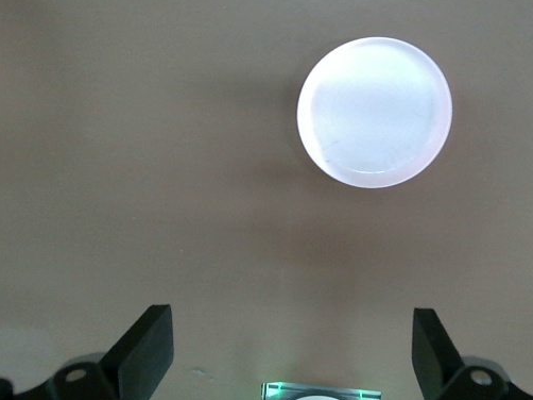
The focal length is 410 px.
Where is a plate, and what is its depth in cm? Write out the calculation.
Position in the image: (376, 102)
Edge pixels: (297, 112), (451, 112)
Size in pixels = 451 - 297 = 154 px
Actual size: about 18.4 cm
Distance = focal length * actual size / size in pixels = 410 * 18.4 / 154 = 49.0 cm
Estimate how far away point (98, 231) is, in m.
0.574
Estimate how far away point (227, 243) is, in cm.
57.4
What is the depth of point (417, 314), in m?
0.142
